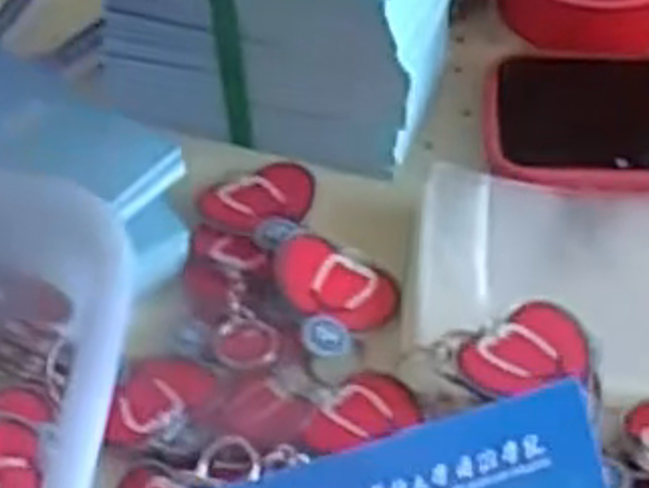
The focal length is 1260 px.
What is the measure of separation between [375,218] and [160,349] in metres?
0.107

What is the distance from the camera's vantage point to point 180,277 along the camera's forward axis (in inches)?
19.83

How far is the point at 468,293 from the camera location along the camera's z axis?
19.29 inches

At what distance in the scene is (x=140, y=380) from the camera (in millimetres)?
478

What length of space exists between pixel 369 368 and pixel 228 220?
0.295ft

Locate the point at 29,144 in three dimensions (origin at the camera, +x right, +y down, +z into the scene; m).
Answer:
(-0.123, -0.041, 0.521)

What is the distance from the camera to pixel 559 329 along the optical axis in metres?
0.467

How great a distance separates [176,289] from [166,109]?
0.329 feet

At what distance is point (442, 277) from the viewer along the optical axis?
1.622 ft

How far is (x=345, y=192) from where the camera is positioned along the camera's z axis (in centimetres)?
53.7

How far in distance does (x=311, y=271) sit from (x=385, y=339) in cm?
4.0

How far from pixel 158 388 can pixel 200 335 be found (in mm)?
28

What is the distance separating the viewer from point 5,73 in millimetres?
567

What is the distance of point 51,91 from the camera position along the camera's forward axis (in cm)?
56.2

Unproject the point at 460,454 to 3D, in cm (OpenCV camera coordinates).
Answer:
(2.7, 4.1, 24.7)

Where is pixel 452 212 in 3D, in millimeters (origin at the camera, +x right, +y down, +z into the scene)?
(52, -12, 511)

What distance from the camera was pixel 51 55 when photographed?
1.934 feet

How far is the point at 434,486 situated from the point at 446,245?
0.261m
